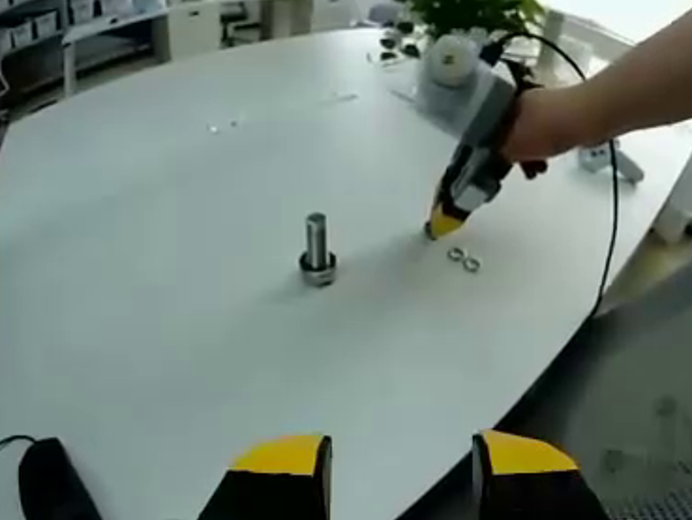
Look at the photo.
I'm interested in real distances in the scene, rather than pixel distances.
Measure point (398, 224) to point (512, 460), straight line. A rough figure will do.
About 15 in.
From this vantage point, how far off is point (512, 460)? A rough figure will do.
About 3 in.
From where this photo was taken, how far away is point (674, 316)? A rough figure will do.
About 10 in.
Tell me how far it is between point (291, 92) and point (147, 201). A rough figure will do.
About 16 in.
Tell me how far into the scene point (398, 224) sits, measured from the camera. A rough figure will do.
About 17 in.
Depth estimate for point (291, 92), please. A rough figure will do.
About 30 in.
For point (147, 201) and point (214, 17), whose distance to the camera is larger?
Point (214, 17).
